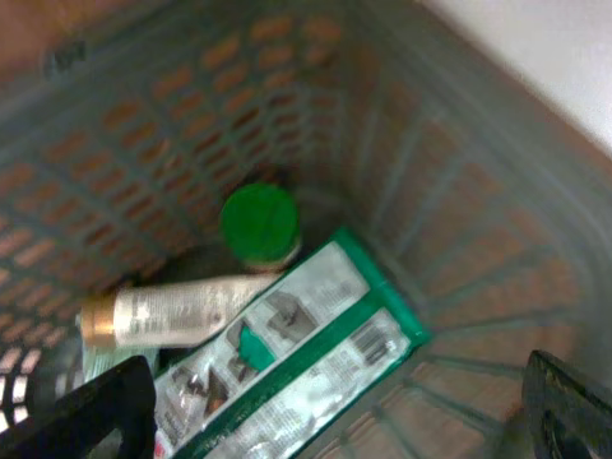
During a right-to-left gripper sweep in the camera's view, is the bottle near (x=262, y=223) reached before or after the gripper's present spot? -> after
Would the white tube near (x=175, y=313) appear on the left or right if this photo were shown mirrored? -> right
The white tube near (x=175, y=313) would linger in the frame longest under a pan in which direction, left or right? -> left
